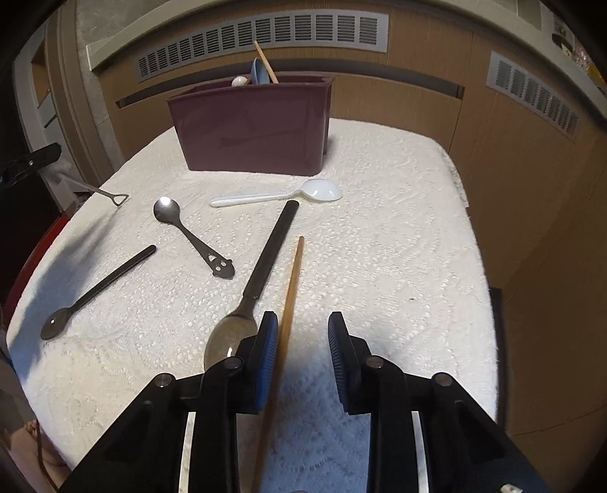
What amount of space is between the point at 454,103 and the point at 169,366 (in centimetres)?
52.7

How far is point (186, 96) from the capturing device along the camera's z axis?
183mm

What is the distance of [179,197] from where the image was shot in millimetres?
231

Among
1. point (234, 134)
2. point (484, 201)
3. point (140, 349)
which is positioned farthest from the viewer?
point (484, 201)

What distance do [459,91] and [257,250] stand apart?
1.447ft

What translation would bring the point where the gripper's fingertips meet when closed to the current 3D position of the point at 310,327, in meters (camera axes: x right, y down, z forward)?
(0.004, 0.007, 0.011)

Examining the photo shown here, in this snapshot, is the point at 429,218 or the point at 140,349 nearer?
the point at 140,349

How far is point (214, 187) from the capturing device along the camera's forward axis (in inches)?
9.38

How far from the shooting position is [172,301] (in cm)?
15.2

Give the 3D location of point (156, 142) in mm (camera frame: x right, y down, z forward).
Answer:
(-295, -233, 362)

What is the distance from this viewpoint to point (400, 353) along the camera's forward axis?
12.6 cm

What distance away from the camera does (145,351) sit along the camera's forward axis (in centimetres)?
12.5

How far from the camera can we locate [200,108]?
0.639 feet

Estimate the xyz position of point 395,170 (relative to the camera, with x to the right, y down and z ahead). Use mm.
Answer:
(114, -106, 256)

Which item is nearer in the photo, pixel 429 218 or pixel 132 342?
pixel 132 342

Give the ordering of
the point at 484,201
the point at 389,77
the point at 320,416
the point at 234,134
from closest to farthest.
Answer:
the point at 320,416 < the point at 234,134 < the point at 389,77 < the point at 484,201

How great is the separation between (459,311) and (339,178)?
17.8 centimetres

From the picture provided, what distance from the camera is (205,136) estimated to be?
22.4 cm

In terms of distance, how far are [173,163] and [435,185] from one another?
1.177ft

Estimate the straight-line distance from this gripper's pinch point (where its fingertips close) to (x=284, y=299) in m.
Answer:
0.029

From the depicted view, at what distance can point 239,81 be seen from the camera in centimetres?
21.2

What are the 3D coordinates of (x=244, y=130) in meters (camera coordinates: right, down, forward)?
(-0.060, -0.132, 0.212)

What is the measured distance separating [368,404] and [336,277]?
0.103 m

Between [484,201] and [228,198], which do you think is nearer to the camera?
[228,198]

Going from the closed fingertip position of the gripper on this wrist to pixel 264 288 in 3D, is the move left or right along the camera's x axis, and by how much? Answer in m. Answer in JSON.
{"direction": "left", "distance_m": 0.027}

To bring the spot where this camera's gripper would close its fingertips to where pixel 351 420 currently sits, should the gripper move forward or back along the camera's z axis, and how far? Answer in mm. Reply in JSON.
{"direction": "back", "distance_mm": 26}

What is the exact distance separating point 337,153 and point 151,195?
245 mm
